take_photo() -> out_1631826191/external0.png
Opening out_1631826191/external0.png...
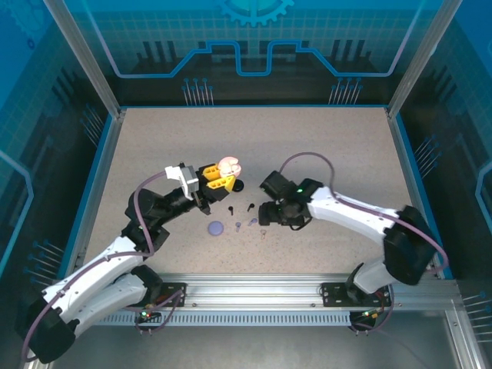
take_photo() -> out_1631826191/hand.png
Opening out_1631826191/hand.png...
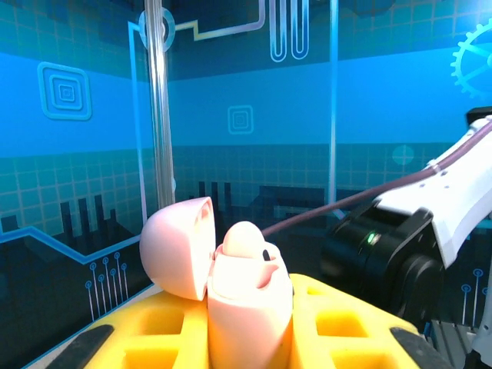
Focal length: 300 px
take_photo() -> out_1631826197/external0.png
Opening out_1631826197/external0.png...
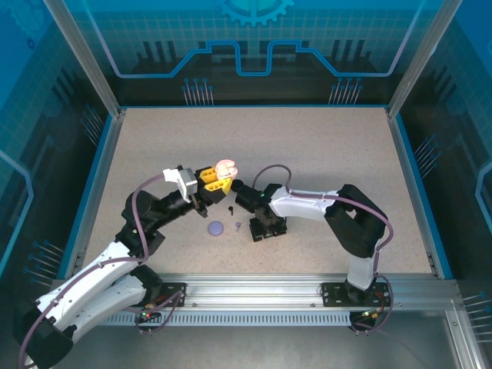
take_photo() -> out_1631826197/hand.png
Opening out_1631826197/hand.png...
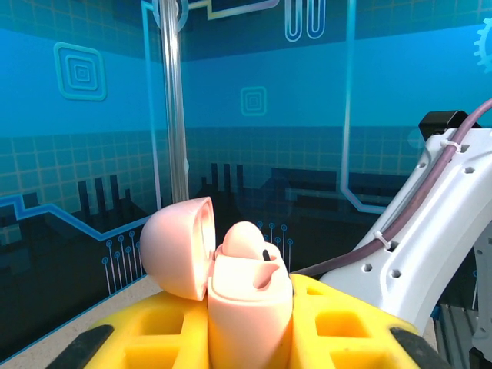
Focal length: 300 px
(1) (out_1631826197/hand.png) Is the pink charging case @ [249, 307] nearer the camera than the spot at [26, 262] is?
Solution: Yep
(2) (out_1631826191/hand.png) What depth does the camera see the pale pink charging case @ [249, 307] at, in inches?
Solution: About 2.4 inches
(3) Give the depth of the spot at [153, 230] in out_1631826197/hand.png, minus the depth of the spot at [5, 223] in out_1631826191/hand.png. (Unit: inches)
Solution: -19.1 inches
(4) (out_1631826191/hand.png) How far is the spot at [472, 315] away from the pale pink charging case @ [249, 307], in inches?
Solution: About 31.6 inches
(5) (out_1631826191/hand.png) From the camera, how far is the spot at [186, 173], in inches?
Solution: About 35.5 inches
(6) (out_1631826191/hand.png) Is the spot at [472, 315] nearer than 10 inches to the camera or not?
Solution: Nope
